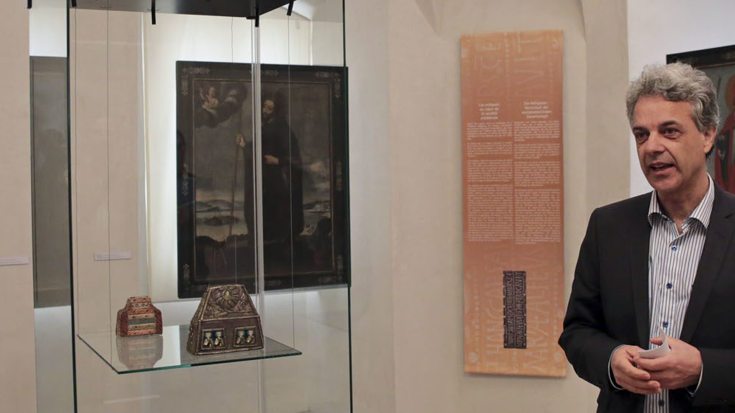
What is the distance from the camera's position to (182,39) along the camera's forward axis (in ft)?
9.54

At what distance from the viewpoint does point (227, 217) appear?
9.51 ft

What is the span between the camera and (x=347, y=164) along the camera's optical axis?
282 cm

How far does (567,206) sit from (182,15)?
16.2 ft

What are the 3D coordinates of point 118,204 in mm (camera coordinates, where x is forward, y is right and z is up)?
(2751, -689, 4)

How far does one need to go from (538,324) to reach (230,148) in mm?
4953

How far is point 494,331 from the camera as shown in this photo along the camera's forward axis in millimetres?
7523

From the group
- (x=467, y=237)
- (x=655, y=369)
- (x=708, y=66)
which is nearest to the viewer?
(x=655, y=369)

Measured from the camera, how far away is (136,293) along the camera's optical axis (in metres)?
2.73

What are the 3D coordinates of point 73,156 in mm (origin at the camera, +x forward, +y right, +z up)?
(2670, -786, 132)

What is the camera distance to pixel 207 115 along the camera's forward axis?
9.52 feet

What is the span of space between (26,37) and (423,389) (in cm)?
384

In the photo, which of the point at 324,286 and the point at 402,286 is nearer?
the point at 324,286

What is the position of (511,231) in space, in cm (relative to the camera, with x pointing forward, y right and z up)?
(744, 112, -19)

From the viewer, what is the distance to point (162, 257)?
9.12 ft

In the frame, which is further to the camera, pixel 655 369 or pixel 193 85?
pixel 193 85

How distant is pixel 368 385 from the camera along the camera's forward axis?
7.75 metres

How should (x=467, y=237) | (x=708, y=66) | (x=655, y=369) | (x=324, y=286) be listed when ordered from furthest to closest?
(x=467, y=237)
(x=708, y=66)
(x=324, y=286)
(x=655, y=369)

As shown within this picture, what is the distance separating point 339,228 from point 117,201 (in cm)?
62

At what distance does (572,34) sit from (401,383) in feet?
9.91

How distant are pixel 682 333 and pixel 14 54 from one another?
511 centimetres

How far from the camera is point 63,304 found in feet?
8.66

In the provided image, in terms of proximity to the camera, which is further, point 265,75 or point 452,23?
point 452,23
